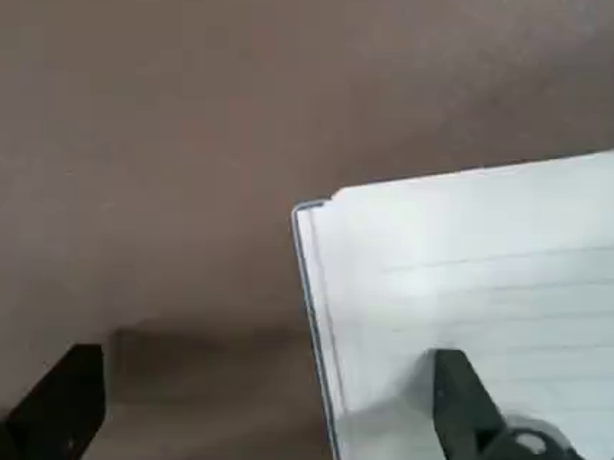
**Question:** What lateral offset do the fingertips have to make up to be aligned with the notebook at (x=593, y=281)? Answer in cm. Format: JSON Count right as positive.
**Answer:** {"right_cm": 8.1}

